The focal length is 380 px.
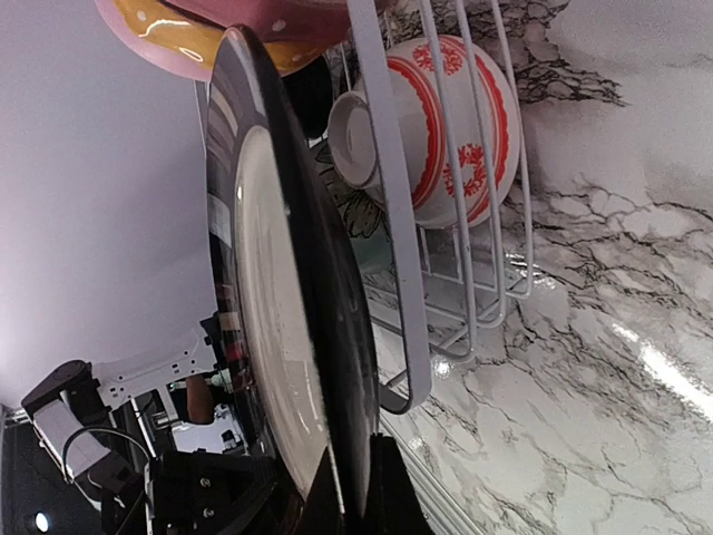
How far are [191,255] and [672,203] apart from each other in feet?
2.40

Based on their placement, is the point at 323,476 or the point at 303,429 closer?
the point at 323,476

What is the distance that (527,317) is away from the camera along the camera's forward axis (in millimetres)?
214

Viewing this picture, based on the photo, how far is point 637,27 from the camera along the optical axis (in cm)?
10.9

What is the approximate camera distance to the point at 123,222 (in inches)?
23.72

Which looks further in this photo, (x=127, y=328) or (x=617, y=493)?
(x=127, y=328)

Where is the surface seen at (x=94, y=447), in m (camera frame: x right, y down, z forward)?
(-0.266, 0.191, 0.310)

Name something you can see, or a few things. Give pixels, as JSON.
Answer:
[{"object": "dish rack", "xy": [392, 201]}]

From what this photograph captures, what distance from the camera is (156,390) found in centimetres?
64.1

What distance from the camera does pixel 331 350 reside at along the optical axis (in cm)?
6.3

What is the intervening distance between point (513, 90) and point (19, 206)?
28.15 inches

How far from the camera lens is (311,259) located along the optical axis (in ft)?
0.21

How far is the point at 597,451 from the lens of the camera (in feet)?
0.59

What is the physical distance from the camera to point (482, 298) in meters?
0.24

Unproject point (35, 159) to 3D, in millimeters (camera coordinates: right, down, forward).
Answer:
(-515, -172, 469)

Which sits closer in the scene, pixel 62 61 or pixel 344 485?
pixel 344 485

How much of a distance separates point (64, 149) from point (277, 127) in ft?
2.11

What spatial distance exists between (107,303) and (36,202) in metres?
0.24
